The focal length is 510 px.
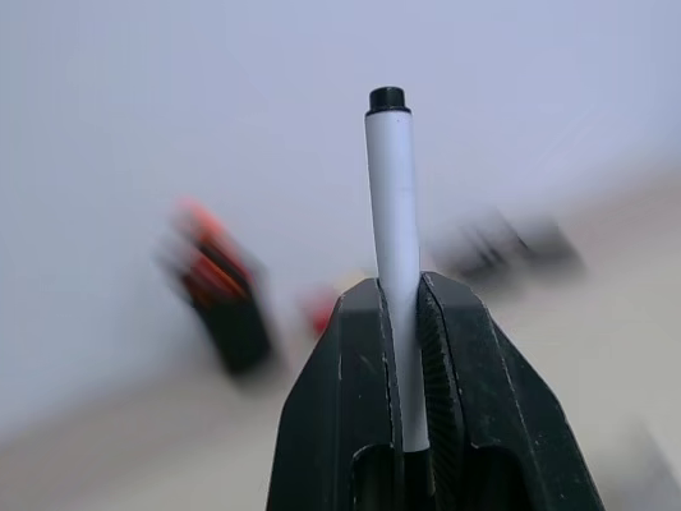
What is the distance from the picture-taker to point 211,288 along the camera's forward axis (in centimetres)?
50.5

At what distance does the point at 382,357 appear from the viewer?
72 millimetres

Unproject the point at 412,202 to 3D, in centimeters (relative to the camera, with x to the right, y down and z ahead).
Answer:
(1.3, -1.0, 9.4)

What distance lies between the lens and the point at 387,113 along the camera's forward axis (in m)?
0.092

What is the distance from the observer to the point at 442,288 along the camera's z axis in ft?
0.284

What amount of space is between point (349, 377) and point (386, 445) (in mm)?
11

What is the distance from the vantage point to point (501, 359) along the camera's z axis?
0.069 meters

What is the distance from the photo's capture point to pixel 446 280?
90 mm

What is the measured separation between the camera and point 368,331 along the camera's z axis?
0.253 feet

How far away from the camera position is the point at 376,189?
0.095 meters

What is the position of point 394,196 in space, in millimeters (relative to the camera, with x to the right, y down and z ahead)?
(10, -11, 93)

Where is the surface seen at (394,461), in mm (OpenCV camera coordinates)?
(6, 25, 60)

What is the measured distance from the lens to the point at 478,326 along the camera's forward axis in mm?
74
